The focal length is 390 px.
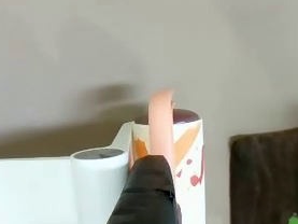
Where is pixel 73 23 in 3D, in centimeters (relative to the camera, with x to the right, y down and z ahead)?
(-4.7, -5.8, 24.3)

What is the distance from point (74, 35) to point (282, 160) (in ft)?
0.789

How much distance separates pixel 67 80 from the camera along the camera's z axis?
24.2 centimetres

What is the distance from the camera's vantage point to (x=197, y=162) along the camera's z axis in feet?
0.768

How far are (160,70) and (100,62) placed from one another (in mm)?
51

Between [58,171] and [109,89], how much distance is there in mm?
94

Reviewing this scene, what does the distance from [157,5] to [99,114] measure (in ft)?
0.306

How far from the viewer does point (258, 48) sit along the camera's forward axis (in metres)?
0.354

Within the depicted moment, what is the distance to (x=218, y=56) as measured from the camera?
1.056 ft

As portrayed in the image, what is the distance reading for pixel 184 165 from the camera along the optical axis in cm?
22.7

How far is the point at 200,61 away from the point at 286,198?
0.181 meters

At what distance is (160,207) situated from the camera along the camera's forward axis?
123 millimetres

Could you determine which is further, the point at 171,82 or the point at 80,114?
the point at 171,82

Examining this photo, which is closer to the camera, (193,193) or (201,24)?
(193,193)

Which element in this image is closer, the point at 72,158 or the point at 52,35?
the point at 72,158

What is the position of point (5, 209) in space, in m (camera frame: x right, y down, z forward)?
(-0.073, 0.050, 0.187)

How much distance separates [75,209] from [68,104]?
0.086 metres

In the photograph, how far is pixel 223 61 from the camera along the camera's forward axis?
32.6 centimetres

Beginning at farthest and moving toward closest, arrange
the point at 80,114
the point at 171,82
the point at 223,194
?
the point at 223,194 → the point at 171,82 → the point at 80,114

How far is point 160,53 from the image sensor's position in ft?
0.938

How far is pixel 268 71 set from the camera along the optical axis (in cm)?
36.4

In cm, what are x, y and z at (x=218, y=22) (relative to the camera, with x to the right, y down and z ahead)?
(6.0, -7.6, 32.2)

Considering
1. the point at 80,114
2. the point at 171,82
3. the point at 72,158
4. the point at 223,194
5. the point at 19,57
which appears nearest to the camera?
the point at 72,158
